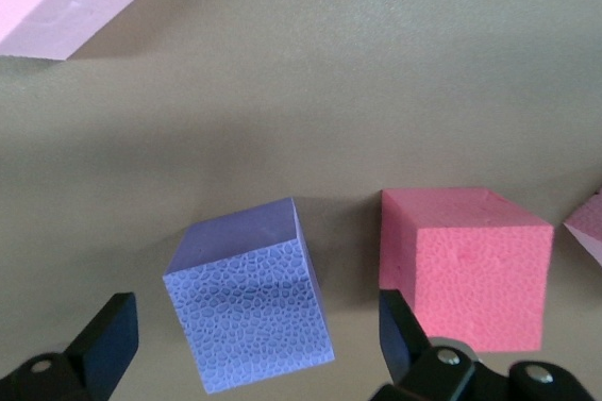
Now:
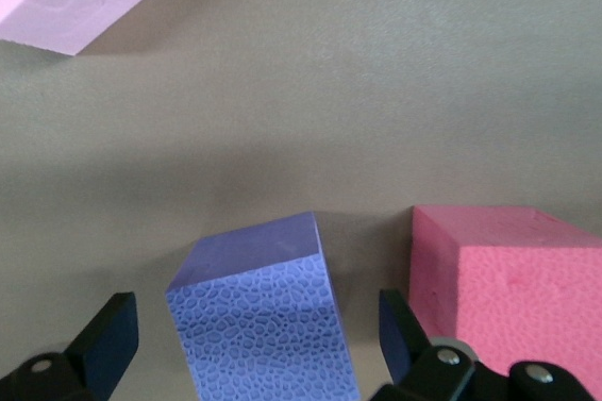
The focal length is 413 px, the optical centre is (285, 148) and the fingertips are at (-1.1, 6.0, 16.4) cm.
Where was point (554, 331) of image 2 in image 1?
[496, 295]
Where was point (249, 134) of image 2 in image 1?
[232, 129]
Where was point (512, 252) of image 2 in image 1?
[461, 232]
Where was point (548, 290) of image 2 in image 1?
[491, 263]
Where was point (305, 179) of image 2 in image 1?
[285, 168]
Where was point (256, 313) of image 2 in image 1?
[243, 290]
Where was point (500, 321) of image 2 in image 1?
[451, 290]
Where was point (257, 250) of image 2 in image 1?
[243, 236]
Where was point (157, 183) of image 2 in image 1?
[149, 176]
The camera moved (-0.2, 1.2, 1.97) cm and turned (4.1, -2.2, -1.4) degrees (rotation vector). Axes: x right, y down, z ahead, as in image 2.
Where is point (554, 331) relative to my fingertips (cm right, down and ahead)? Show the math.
Same point in image 1: (496, 295)
Lens distortion: small
With the camera's turn undone = (496, 295) rotated by (-4.1, 2.2, 1.4) degrees = (519, 338)
Shift in x = 519 − 554 = -35 px
Pixels from centre = 519 − 285 = 234 px
Depth = (focal length × move right − pixels from centre × move ahead) / shift = (413 × (-0.2) − 234 × 1.97) / (-35) = (-82.6 − 460.98) / (-35) = -543.58 / (-35) = 15.5 cm
Right of the camera ≈ 10.2 cm
Down from the camera ≈ 7.0 cm
From the fingertips = (right, down, depth) − fingertips = (10.2, 7.0, 15.5) − (-1.1, 6.0, 16.4) = (11.3, 1.0, -0.9) cm
Would closing now pinch that exact spot? no
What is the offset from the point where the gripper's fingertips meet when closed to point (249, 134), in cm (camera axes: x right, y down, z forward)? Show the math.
Same point in image 1: (232, 129)
Lens distortion: small
With the camera's turn undone = (232, 129) rotated by (-4.1, 2.2, 1.4) degrees = (248, 157)
Shift in y = 157 − 134 = 23 px
Pixels from centre = 157 − 148 = 9 px
Depth = (focal length × move down − pixels from centre × move ahead) / shift = (413 × 1.2 − 9 × 1.97) / 23 = (495.6 − 17.73) / 23 = 477.87 / 23 = 20.8 cm
Right of the camera = (x − centre x) × depth / focal length = (249 − 285) × 20.8 / 413 = -1.8 cm
Down from the camera = (y − centre y) × depth / focal length = (134 − 148) × 20.8 / 413 = -0.7 cm
From the fingertips = (right, down, depth) − fingertips = (-1.8, -0.7, 20.8) − (-1.1, 6.0, 16.4) = (-0.7, -6.7, 4.4) cm
Would closing now pinch that exact spot? no
